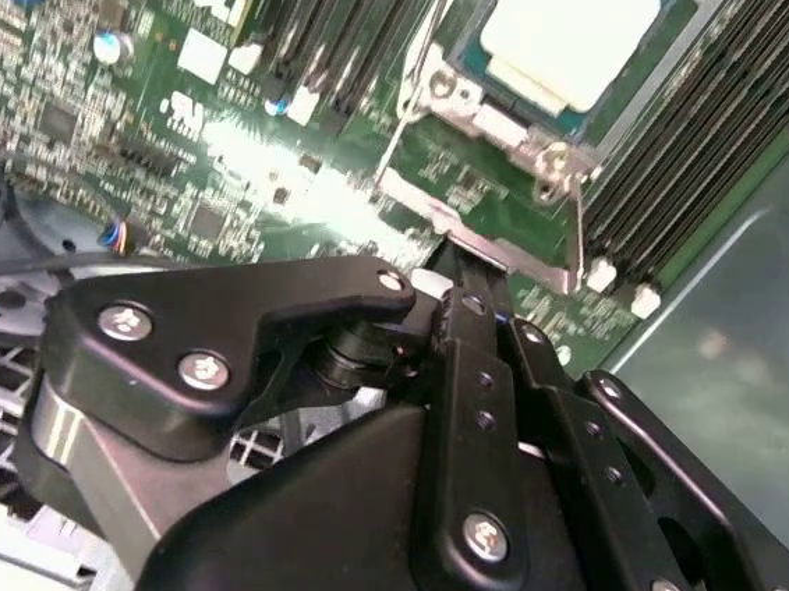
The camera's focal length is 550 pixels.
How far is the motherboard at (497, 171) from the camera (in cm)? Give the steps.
Real size ~ 27.1 cm
Edges: (13, 171), (768, 171)
Apparent size = 768 - 13 = 755 px
Depth = focal length * real size / apparent size = 550 * 27.1 / 755 = 19.7 cm
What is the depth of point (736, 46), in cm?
17.5
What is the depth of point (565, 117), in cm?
18.2
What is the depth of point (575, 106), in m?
0.178
